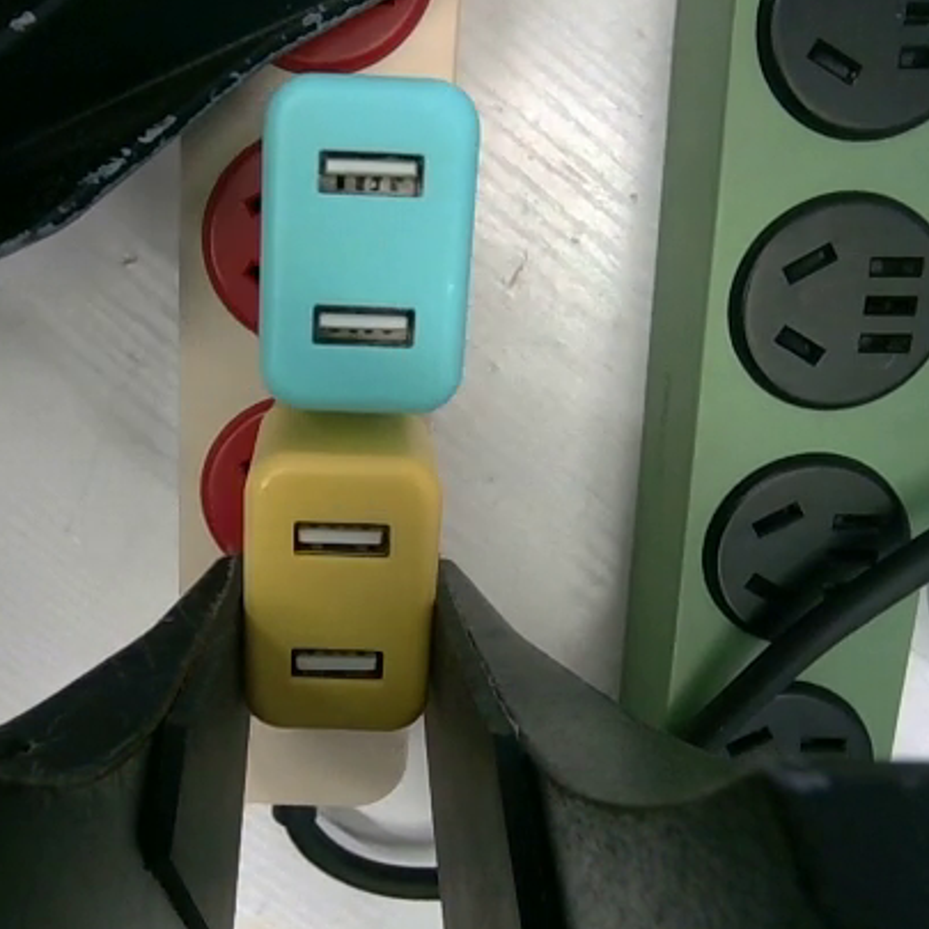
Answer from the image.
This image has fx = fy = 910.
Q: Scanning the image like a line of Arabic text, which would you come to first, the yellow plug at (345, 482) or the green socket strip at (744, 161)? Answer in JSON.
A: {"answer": "the green socket strip"}
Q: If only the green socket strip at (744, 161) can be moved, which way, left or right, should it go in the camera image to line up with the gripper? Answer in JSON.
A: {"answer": "left"}
